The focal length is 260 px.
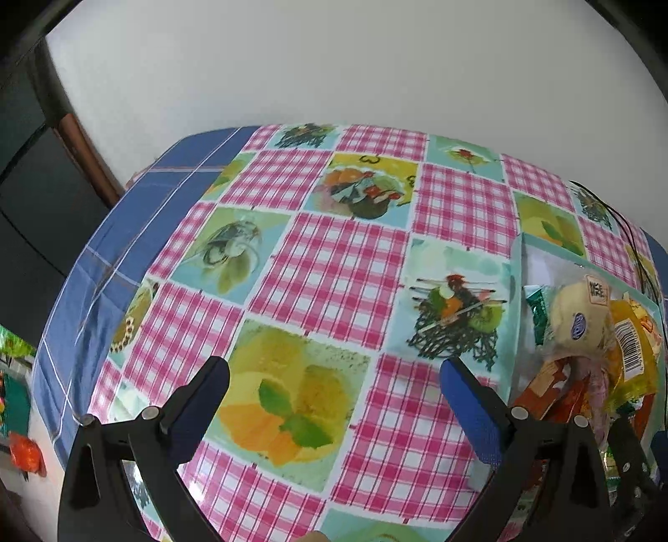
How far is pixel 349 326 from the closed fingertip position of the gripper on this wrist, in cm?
7.6

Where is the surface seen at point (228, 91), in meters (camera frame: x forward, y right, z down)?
(0.379, -0.213, -0.399)

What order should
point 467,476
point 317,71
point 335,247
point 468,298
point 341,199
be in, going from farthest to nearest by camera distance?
point 317,71
point 341,199
point 335,247
point 468,298
point 467,476

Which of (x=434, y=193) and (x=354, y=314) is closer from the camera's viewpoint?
(x=354, y=314)

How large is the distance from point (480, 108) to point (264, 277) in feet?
1.248

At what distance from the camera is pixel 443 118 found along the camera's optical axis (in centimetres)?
30.2

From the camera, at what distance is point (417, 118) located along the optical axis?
0.319 m

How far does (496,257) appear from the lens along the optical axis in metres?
0.218

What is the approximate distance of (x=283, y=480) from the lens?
14.7 cm

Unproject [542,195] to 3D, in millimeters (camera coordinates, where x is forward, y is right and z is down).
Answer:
(246, 287, -124)

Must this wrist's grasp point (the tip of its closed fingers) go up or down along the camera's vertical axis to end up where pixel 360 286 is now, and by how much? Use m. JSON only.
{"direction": "up", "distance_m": 0.035}

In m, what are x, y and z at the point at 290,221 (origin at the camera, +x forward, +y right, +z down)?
(0.269, -0.046, -0.070)

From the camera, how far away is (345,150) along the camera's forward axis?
1.044 ft

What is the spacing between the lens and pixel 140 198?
36.7cm

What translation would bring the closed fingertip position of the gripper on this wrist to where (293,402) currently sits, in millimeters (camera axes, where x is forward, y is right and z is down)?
(49, -30, 53)

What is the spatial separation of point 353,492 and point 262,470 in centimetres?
6.9

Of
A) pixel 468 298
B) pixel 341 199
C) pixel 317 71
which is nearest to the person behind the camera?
pixel 468 298

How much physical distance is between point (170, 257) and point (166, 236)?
48 millimetres

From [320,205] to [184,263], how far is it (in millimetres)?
171

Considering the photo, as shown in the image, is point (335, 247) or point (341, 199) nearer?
point (335, 247)

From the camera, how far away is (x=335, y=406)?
175mm

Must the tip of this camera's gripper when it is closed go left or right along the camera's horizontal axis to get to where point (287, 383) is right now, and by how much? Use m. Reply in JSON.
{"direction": "left", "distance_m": 0.035}

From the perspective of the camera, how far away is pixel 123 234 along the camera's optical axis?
32.1 cm

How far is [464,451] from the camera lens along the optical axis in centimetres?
14.3

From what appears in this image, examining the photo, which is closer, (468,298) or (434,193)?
(468,298)

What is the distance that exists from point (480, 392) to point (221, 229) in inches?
11.65

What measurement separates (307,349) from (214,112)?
0.553 m
